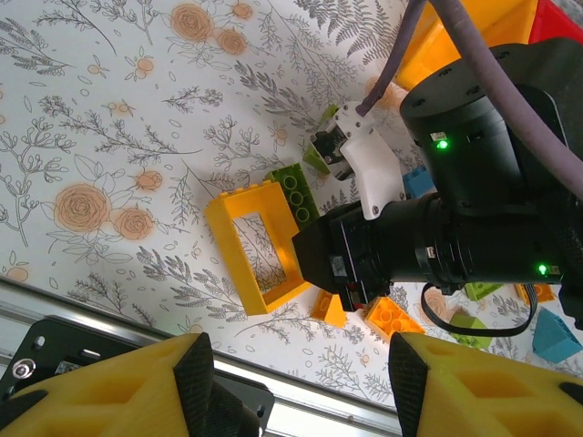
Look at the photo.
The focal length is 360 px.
Prompt: With x counting up from the image's left edge, would assigning the green brick at pixel column 290, row 177's x to the orange lego at pixel column 385, row 319 by mistake give an x that is too small or too large?
Response: too small

Prompt: To find the orange lego at pixel column 385, row 319 in the image after spotting the green brick at pixel column 290, row 177, should I look left or right?
Response: right

